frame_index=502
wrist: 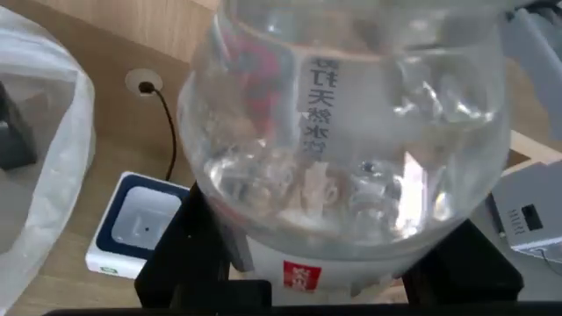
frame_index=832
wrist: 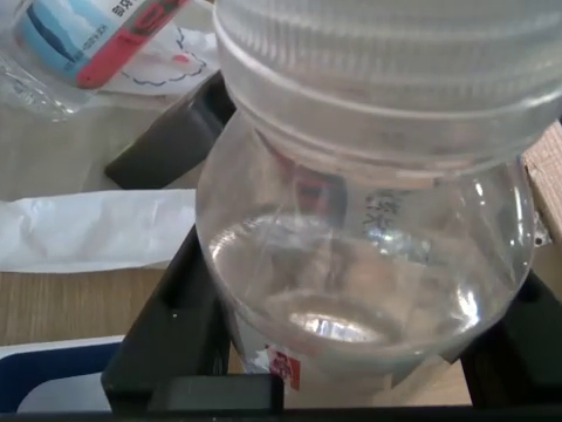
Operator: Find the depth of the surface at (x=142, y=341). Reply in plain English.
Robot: Its depth is about 0.077 m.
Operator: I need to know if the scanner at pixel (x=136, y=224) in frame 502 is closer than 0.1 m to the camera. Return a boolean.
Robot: False
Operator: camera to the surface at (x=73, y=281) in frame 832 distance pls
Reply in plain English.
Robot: About 0.228 m.
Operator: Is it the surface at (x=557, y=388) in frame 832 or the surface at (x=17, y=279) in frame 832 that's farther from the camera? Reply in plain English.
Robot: I'd go with the surface at (x=17, y=279) in frame 832.
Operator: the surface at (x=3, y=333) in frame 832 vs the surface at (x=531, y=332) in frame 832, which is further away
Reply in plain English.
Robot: The surface at (x=3, y=333) in frame 832 lies farther out.
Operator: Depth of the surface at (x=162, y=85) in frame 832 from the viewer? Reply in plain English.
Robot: 0.305 m from the camera.
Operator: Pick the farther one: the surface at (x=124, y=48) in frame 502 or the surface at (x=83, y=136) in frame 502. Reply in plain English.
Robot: I think the surface at (x=124, y=48) in frame 502.
